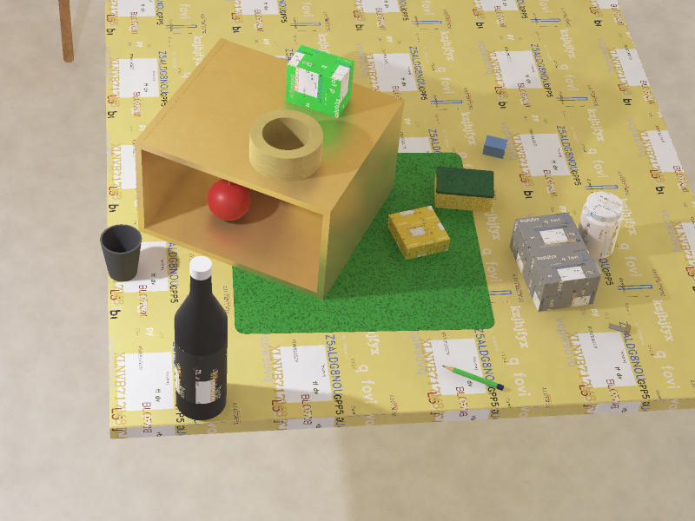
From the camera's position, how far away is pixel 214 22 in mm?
2910

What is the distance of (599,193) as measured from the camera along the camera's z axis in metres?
2.498

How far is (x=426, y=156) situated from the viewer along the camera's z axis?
8.808 feet

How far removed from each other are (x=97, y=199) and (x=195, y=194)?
1188mm

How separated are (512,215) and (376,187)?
257mm

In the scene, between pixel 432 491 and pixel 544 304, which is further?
pixel 432 491

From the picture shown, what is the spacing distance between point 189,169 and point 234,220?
0.143m

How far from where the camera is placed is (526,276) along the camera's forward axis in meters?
2.480

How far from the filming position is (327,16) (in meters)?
2.947

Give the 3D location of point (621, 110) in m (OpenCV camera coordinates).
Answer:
(0.513, -0.280, 2.811)

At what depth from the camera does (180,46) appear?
285.2cm

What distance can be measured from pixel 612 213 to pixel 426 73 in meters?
0.550

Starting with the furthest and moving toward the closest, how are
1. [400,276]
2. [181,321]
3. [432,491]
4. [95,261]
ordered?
[95,261]
[432,491]
[400,276]
[181,321]

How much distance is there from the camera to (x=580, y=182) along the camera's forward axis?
2666 mm

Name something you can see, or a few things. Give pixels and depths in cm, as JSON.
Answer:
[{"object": "cup", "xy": [121, 251], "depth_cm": 244.2}, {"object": "sponge", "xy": [464, 189], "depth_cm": 257.3}]

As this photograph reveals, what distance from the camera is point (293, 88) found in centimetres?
242.9

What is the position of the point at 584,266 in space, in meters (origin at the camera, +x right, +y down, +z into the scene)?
(0.383, 0.009, 2.430)

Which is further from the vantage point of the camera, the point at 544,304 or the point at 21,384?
the point at 21,384
